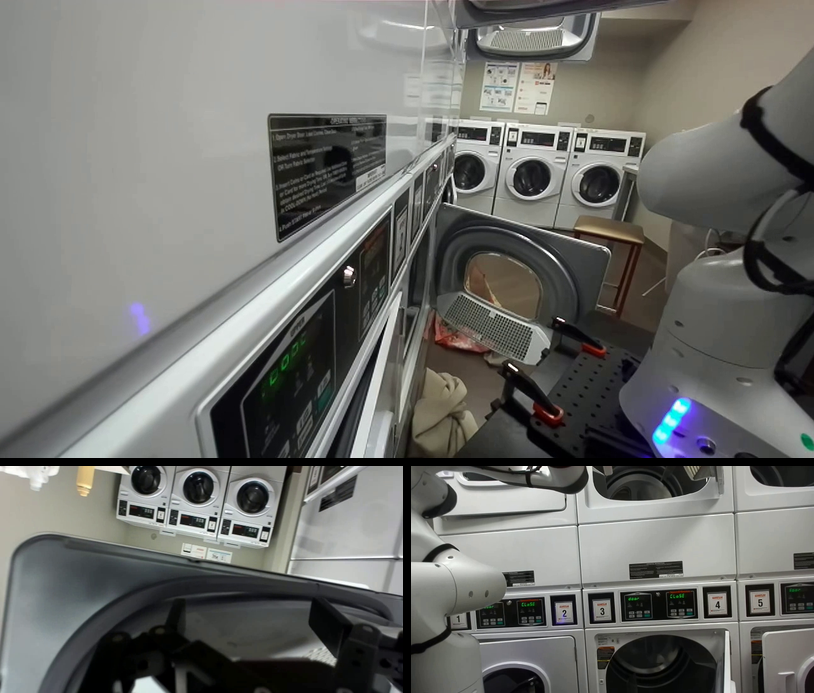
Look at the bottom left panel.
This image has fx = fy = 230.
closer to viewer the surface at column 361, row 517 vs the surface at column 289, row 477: The surface at column 361, row 517
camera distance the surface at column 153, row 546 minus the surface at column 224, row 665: 3.37 m
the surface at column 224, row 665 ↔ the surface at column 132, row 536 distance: 3.51 m
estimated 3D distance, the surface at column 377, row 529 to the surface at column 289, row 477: 2.80 m
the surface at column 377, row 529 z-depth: 0.57 m
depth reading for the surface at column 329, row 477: 0.88 m
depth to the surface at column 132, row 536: 3.37 m
